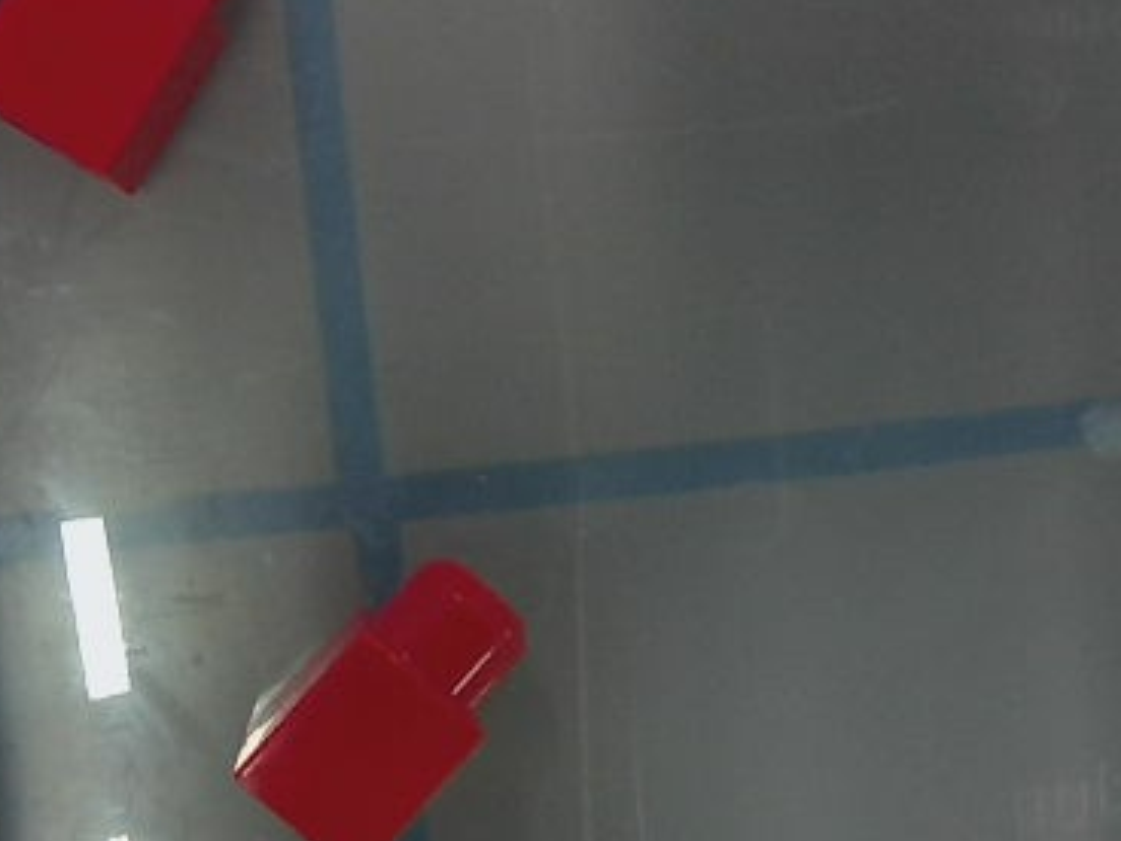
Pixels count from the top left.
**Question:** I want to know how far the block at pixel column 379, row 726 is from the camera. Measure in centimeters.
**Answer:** 25.9

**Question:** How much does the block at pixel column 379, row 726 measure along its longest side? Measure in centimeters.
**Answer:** 5.9

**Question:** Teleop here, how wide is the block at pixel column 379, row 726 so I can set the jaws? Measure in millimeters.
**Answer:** 34

